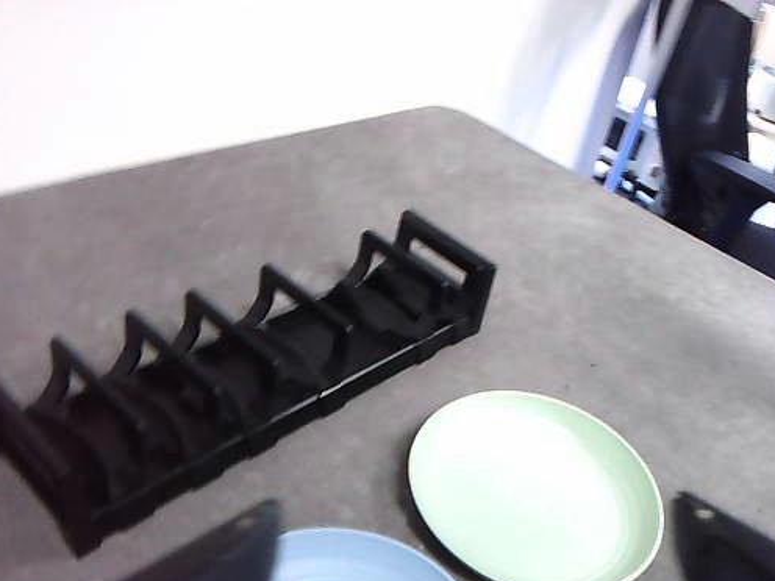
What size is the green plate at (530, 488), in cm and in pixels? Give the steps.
Physical size ~ 20.0 cm
Edge pixels: (418, 436), (654, 554)
Size in pixels = sqrt((654 - 418)**2 + (554 - 436)**2) = 264 px
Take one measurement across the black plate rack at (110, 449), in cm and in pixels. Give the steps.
Physical size ~ 39.8 cm
Edge pixels: (13, 463), (433, 226)
Size in pixels = sqrt((433 - 13)**2 + (463 - 226)**2) = 482 px
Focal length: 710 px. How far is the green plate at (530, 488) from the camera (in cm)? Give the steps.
Distance = focal length * physical size / size in pixels = 710 * 20.0 / 264 = 53.8 cm
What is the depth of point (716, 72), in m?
1.621
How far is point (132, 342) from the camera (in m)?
0.514
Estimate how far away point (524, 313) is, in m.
0.751
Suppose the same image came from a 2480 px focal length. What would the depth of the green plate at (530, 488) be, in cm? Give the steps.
Distance = focal length * physical size / size in pixels = 2480 * 20.0 / 264 = 187.9 cm
